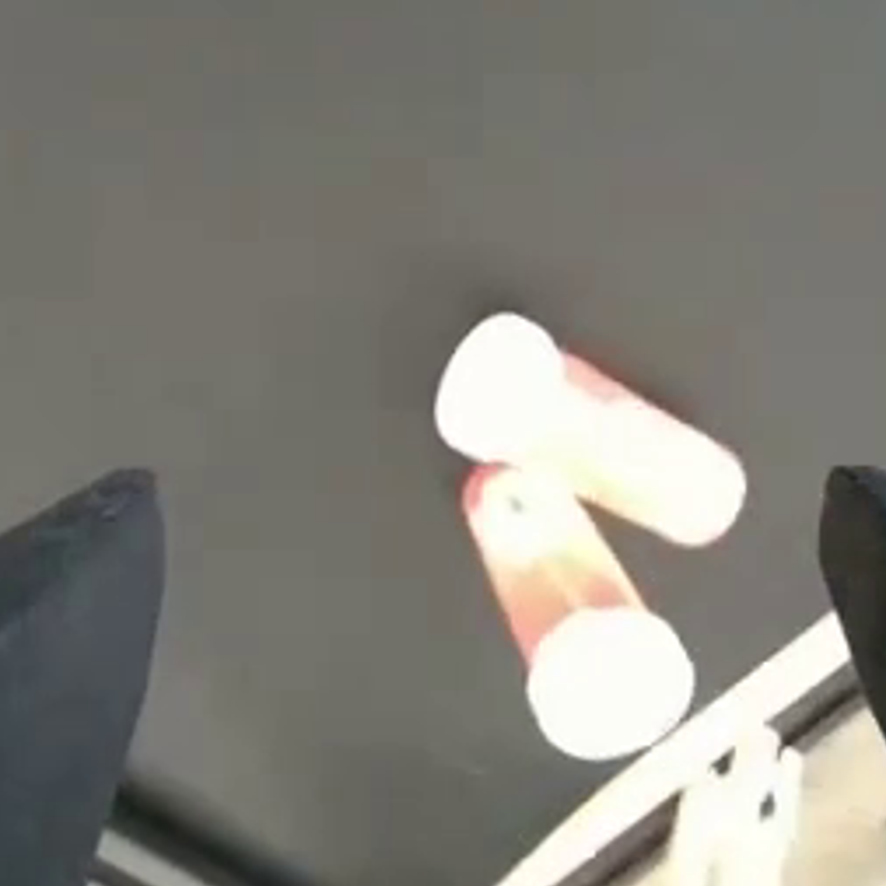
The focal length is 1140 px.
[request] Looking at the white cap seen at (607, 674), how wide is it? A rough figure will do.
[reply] About 3 centimeters.
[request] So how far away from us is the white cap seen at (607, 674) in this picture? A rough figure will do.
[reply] About 19 centimeters.
